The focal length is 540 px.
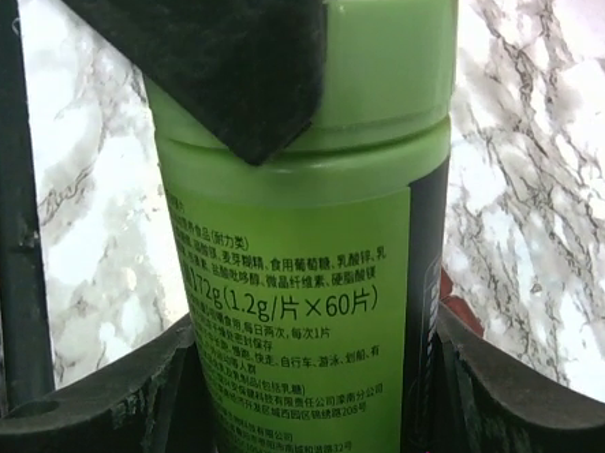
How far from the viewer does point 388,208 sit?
3.04 inches

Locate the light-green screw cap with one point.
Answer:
[384,57]

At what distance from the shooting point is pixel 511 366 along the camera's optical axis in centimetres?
9.0

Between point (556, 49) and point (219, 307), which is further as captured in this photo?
point (556, 49)

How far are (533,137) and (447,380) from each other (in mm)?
259

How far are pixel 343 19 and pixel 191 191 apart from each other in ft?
0.108

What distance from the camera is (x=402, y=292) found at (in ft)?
0.281

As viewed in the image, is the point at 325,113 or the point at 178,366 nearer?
the point at 325,113

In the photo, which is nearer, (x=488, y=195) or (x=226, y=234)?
(x=226, y=234)

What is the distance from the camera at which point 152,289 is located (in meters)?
0.312

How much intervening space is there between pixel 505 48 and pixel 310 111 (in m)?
0.312

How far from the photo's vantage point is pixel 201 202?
3.13 inches

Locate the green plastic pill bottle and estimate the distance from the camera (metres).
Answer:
(303, 249), 0.077 metres

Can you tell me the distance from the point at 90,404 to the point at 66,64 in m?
0.321

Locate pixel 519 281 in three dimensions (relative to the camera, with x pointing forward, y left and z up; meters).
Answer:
(0.298, -0.125, -0.032)

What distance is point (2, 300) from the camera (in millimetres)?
322

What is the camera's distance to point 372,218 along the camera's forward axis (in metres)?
0.077

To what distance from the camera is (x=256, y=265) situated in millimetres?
80

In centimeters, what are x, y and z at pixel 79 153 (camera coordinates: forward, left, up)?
(33.5, 13.4, 4.4)
